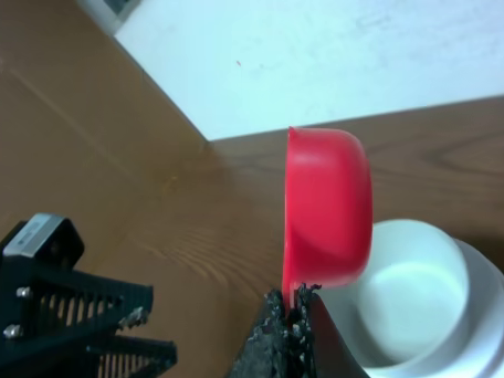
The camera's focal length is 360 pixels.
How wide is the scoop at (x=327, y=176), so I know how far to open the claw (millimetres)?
around 25 millimetres
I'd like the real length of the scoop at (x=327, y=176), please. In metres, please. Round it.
around 0.05 metres
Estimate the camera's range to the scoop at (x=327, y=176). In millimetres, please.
around 102 millimetres
